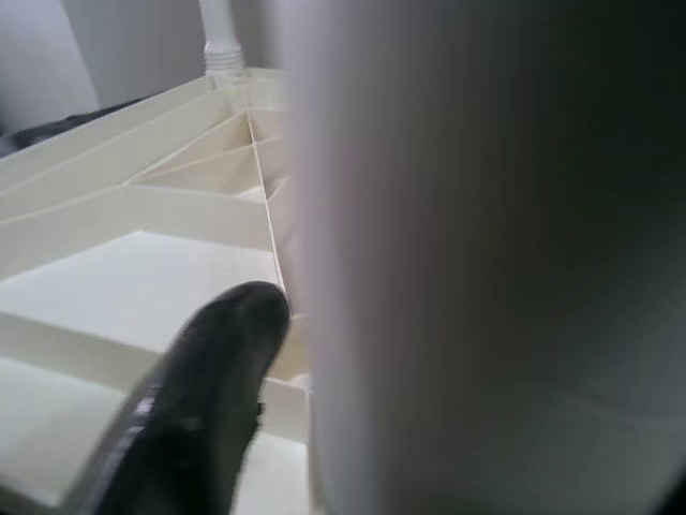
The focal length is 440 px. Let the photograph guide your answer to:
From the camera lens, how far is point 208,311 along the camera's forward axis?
8.1cm

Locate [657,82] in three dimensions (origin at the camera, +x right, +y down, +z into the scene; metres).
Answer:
(0.069, -0.037, 0.095)

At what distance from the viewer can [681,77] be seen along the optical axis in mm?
87

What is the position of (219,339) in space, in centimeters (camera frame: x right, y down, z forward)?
(-2.0, 1.5, 7.3)

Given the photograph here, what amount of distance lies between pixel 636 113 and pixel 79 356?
0.650ft

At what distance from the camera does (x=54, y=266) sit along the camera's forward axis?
240mm

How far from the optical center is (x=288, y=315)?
10.3 cm

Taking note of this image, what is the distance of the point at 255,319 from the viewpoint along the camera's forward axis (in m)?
0.083

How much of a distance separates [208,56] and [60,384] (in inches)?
18.61

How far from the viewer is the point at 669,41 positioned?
0.294ft

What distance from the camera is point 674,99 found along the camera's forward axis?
0.094m

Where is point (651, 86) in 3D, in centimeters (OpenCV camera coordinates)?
(6.8, -3.7, 9.6)

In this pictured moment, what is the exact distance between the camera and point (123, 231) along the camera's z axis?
0.265m

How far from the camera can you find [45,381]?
0.546 feet

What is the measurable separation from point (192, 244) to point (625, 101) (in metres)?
0.221
